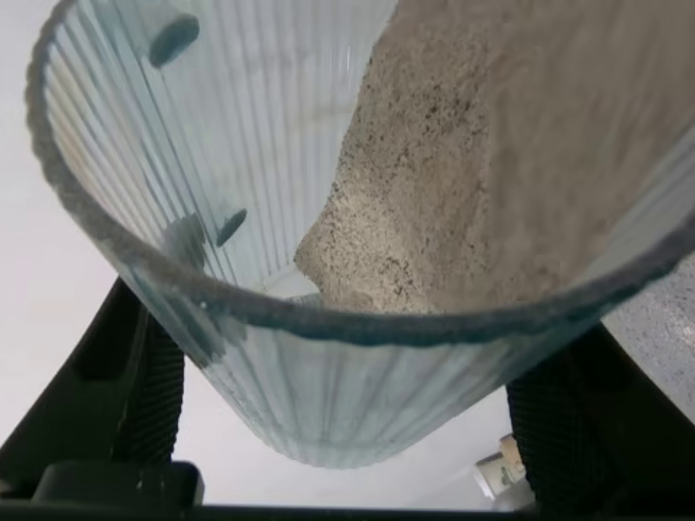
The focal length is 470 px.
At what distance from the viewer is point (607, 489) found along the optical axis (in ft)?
0.24

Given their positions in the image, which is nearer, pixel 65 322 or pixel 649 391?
pixel 649 391

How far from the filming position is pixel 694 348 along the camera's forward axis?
296 mm

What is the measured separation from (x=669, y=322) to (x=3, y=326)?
0.45m

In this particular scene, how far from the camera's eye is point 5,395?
0.36 m

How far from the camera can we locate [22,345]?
334 mm

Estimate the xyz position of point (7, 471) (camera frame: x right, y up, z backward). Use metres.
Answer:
(-0.047, -0.029, -0.059)

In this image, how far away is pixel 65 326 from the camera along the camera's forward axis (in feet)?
1.09

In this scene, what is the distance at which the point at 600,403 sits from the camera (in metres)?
0.08

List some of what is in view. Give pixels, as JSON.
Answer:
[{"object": "ribbed clear cup", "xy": [277, 377]}]

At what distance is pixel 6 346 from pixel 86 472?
1.174 ft

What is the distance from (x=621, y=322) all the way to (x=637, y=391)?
0.32 meters

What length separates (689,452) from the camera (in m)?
0.07

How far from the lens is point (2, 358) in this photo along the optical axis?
1.098ft

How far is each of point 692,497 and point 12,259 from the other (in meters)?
0.35

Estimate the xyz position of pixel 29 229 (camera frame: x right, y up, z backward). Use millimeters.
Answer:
(-206, 20, -282)
